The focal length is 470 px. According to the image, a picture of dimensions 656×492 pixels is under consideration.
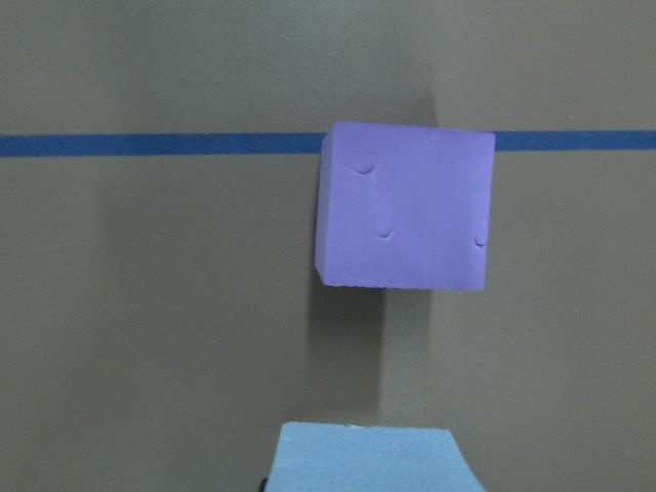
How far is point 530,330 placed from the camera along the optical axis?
0.25 meters

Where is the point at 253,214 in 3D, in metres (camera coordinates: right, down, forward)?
(-0.036, -0.014, 0.228)

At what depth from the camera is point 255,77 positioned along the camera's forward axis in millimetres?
224

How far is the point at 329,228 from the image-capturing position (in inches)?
6.77

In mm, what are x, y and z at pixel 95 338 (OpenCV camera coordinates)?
(-110, 45, 224)

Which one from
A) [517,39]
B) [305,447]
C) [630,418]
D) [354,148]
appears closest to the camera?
[305,447]

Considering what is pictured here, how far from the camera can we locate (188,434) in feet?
0.76

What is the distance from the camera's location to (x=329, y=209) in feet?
0.56

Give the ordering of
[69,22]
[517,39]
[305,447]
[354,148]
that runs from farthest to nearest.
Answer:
[517,39] > [69,22] > [354,148] > [305,447]

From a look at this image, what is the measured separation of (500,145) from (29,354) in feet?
0.82

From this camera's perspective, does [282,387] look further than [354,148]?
Yes

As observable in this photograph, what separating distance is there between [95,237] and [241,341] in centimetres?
8.4

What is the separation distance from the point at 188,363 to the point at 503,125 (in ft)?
0.64

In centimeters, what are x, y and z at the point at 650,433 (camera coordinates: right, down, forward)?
(17.7, 10.4, 25.8)

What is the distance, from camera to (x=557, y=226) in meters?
0.24

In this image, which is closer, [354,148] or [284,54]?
[354,148]

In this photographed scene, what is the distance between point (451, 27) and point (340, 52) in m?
0.06

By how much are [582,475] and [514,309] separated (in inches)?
3.99

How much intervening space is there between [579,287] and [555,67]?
0.11m

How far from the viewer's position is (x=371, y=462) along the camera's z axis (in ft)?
0.46

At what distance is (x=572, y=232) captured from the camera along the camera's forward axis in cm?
24.5

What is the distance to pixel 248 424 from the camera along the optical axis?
0.769 ft
